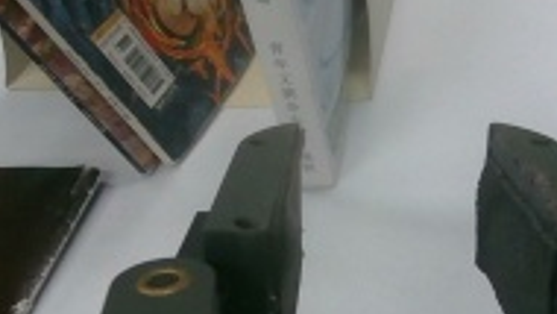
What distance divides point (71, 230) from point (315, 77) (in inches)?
5.03

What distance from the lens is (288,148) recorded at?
0.314 ft

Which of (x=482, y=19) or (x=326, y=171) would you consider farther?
(x=482, y=19)

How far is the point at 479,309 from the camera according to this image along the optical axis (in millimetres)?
199

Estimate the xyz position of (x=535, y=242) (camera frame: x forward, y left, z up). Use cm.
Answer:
(7.7, -3.2, -1.1)

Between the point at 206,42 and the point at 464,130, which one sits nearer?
the point at 464,130

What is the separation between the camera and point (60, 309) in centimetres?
25.0

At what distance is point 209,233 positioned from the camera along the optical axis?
0.247ft

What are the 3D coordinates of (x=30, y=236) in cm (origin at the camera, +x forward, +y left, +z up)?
(28.0, 10.3, -3.3)

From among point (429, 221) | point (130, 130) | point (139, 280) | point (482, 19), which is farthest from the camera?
point (482, 19)

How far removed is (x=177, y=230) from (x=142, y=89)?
2.44 inches

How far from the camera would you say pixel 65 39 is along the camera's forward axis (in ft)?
0.816

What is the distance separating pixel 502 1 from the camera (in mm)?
306

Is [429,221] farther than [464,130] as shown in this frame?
No

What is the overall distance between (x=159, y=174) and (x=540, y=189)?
22.7 centimetres

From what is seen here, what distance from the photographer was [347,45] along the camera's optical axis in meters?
0.262

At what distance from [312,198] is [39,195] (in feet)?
0.422

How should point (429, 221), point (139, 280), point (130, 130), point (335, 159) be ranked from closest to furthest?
1. point (139, 280)
2. point (429, 221)
3. point (335, 159)
4. point (130, 130)

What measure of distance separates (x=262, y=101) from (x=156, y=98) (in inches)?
2.05

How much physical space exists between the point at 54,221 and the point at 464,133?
177 mm

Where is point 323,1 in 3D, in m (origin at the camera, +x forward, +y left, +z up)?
(0.228, -0.017, 0.056)

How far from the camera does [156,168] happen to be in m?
0.290

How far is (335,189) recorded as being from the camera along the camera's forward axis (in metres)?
0.252
